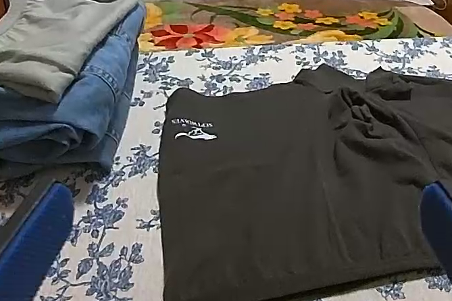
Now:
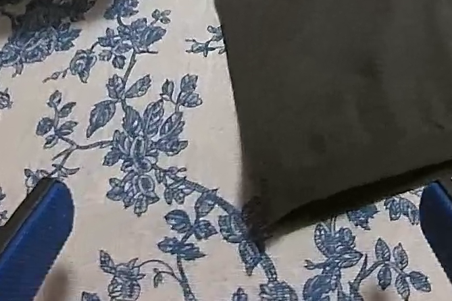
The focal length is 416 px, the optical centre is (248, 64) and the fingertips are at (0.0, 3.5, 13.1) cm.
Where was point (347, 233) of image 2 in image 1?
out of view
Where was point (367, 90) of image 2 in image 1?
[245, 249]
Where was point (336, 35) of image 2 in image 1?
[232, 213]
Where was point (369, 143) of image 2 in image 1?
[236, 284]
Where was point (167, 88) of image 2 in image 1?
[124, 251]
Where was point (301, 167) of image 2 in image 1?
[190, 299]
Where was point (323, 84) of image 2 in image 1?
[218, 246]
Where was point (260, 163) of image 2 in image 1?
[168, 297]
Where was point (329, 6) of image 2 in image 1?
[235, 189]
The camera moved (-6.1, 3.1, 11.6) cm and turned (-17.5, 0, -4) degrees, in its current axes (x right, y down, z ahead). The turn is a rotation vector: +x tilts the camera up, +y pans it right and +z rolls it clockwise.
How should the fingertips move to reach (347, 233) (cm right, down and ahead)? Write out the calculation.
In image 1: out of view, so can't triangulate
Depth by eye ≈ 13.7 cm
Right of the camera ≈ 3.6 cm
Down from the camera ≈ 6.1 cm
Offset = (right, down, depth) − fingertips = (3.6, 6.1, 13.7) − (0.0, 3.5, 13.1) = (3.6, 2.6, 0.6) cm
Between the fingers? no
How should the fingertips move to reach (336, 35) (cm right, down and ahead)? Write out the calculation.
In image 1: (232, 213)
Lens distortion: small
With the camera's turn undone = (232, 213) rotated by (17.5, 0, 4) degrees = (227, 79)
Disparity in x = 227 − 336 = -109 px
Pixels from centre = 227 − 248 = -21 px
Depth = (focal length × move right − pixels from centre × move ahead) ÷ disparity = (416 × (-6.1) − (-21) × 11.6) ÷ (-109) = (-2537.6 − (-243.6)) ÷ (-109) = -2294 ÷ (-109) = 21.0 cm
Right of the camera = (x − centre x) × depth ÷ focal length = (336 − 248) × 21.0 ÷ 416 = 4.4 cm
Down from the camera = (y − centre y) × depth ÷ focal length = (35 − 64) × 21.0 ÷ 416 = -1.5 cm
Offset = (right, down, depth) − fingertips = (4.4, -1.5, 21.0) − (0.0, 3.5, 13.1) = (4.4, -5.0, 7.9) cm
Between the fingers? no
